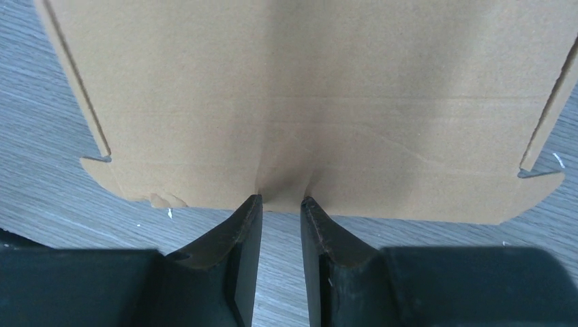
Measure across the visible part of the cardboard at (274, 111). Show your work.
Physical size ≈ 23.9 cm
Endpoints: (83, 111), (559, 111)
Size in pixels = 559 - 83 = 476 px
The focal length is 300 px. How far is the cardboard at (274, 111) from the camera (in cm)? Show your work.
Depth = focal length * physical size / size in pixels = 300 * 23.9 / 476 = 15.1 cm
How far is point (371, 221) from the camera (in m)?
0.17
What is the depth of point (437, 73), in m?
0.13
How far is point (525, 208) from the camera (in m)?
0.15
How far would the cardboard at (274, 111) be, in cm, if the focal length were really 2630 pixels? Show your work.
Depth = focal length * physical size / size in pixels = 2630 * 23.9 / 476 = 132.1 cm
